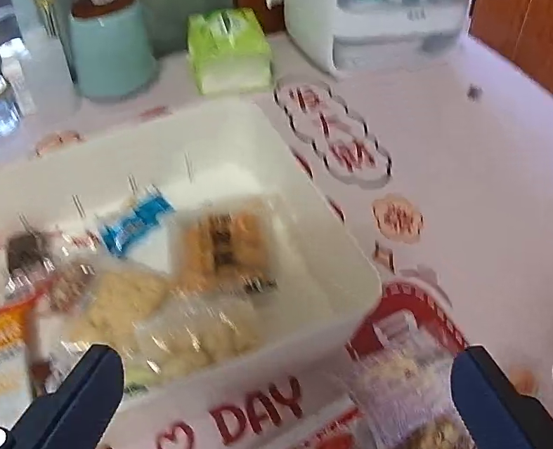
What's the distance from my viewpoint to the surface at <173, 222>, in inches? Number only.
14.0
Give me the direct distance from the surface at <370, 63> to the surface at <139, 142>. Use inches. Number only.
14.0
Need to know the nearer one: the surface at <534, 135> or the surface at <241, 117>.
surface at <241, 117>
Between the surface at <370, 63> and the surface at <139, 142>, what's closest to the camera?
surface at <139, 142>
